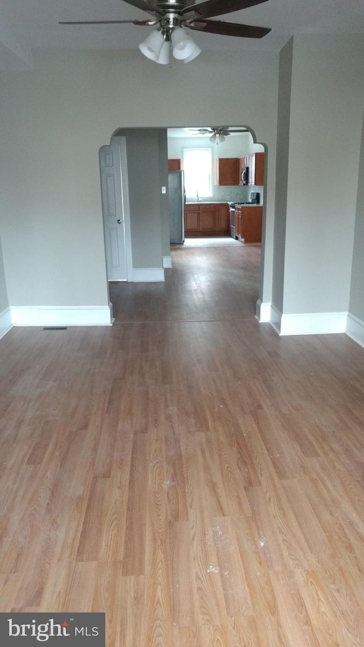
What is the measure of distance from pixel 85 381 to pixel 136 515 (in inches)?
64.3

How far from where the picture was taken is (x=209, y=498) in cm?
222

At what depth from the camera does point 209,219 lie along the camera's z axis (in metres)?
12.6

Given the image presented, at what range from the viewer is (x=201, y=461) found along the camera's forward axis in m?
2.52

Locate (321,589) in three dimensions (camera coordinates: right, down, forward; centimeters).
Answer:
(51, 98, 171)

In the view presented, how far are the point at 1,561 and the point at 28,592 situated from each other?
0.21m

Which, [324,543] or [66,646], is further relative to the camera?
[324,543]

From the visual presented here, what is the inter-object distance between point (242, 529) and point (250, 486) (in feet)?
1.00

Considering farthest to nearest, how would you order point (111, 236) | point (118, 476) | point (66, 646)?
point (111, 236)
point (118, 476)
point (66, 646)

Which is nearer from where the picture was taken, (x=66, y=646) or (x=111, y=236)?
(x=66, y=646)

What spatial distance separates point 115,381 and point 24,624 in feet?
6.80

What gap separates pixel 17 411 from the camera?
3123mm

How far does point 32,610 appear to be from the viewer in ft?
5.38

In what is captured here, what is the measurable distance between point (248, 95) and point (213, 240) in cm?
769

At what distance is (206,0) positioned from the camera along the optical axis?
2383 mm

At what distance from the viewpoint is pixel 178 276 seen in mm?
7676

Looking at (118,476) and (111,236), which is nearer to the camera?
(118,476)

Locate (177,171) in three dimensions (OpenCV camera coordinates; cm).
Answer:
(-10, -358, 1097)

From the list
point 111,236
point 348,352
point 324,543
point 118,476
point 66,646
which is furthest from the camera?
point 111,236

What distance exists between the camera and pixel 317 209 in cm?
430

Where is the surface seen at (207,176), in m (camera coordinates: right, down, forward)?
(0.70, -4.08, 12.92)

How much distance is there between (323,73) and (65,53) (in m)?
2.32

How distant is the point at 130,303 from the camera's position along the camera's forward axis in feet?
19.6
